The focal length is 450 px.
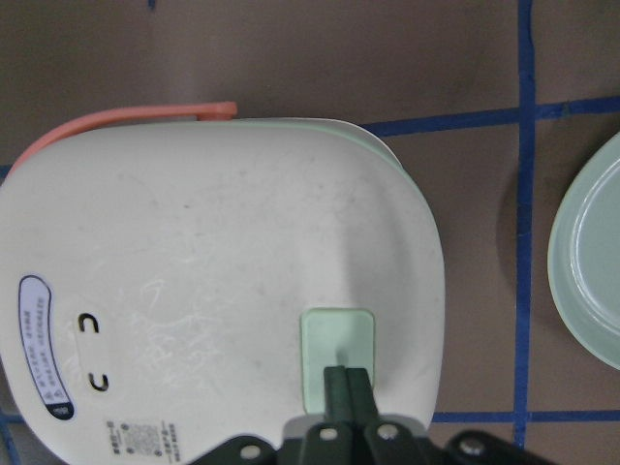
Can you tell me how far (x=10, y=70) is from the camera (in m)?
0.336

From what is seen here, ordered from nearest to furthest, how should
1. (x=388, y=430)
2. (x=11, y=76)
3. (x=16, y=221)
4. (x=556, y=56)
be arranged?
(x=388, y=430) → (x=16, y=221) → (x=556, y=56) → (x=11, y=76)

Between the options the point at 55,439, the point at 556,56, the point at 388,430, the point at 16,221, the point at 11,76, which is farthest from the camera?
the point at 11,76

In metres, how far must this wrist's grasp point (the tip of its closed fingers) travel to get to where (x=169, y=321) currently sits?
0.069

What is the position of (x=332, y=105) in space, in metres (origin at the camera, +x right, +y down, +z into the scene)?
(0.012, -0.087, 0.311)

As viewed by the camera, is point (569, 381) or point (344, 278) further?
point (569, 381)

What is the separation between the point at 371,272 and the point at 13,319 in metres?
0.139

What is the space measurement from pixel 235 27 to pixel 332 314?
234 mm

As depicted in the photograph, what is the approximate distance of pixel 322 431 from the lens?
114mm

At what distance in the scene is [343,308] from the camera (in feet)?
0.504

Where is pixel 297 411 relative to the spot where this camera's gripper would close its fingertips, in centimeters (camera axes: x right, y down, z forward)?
(-1.7, 0.8, 0.7)

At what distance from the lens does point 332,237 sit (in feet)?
0.487

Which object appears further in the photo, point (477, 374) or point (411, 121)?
point (477, 374)

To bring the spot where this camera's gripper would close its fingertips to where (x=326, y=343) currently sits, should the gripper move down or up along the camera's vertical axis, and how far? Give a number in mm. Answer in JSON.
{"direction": "up", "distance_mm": 20}

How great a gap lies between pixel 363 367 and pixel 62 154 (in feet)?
0.437

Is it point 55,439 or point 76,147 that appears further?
point 55,439

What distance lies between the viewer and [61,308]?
16.7cm

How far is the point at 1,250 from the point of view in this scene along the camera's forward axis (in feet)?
0.545

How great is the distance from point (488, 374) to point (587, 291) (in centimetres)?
9.9

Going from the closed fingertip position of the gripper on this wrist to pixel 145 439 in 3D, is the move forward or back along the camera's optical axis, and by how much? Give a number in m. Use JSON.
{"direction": "forward", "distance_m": 0.019}

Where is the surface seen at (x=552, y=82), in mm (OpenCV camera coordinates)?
(153, -95, 288)

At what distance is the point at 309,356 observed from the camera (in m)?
0.160

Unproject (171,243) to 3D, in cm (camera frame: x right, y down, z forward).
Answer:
(-5.0, 0.5, 15.4)

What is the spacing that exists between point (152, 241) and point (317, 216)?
0.191 ft

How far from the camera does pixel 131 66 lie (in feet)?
1.060

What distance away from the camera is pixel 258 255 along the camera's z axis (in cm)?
15.2
